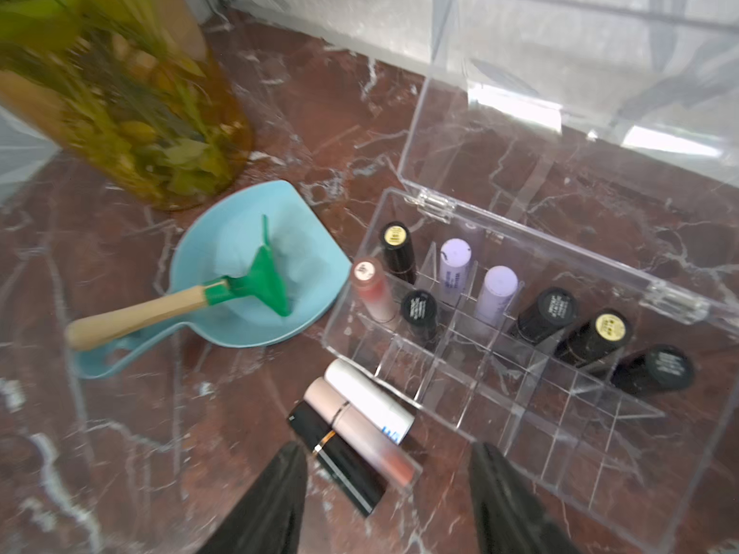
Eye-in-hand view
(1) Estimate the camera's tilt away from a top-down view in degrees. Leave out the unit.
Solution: 25
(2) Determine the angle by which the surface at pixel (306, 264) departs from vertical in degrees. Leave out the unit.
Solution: 89
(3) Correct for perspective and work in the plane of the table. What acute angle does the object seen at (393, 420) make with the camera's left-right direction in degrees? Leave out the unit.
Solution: 38
